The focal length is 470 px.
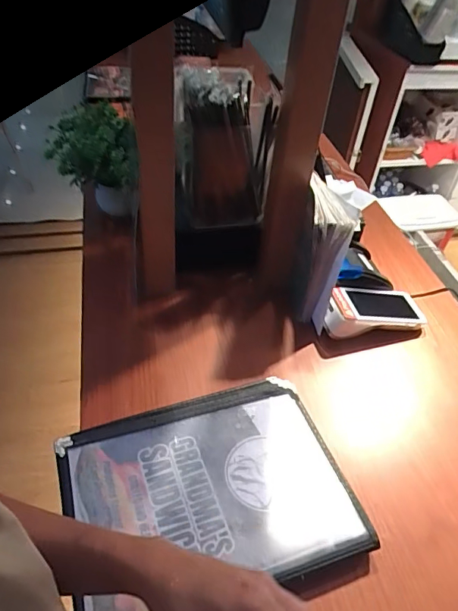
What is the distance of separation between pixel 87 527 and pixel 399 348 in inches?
21.95

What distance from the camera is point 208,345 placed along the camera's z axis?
0.734 metres

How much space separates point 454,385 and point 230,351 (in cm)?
35.2

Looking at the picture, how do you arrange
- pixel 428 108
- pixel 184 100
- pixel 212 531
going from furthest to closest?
pixel 428 108, pixel 184 100, pixel 212 531

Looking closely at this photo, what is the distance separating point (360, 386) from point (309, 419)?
130 millimetres

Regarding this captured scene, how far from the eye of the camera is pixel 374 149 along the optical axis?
7.172 feet

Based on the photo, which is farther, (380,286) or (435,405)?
(380,286)

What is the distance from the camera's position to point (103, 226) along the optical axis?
0.930m

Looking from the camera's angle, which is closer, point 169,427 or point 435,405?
point 169,427

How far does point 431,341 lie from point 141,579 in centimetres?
61.6

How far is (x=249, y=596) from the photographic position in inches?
12.65

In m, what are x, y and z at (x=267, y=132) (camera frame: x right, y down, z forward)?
(0.060, -0.272, 0.736)

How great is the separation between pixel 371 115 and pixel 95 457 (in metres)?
1.884

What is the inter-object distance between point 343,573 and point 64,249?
213.4 centimetres

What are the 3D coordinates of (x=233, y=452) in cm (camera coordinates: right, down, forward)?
(0.5, 18.4, 58.6)

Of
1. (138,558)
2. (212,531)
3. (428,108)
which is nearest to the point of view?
(138,558)

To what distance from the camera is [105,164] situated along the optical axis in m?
0.832

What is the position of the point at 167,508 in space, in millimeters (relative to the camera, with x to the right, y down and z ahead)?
(-70, 229, 531)

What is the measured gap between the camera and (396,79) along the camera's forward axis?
6.463 ft

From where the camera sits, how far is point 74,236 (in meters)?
2.353

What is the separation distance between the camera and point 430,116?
2226 millimetres

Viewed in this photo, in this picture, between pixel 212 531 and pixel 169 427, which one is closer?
pixel 212 531

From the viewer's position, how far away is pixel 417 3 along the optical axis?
1.847 metres
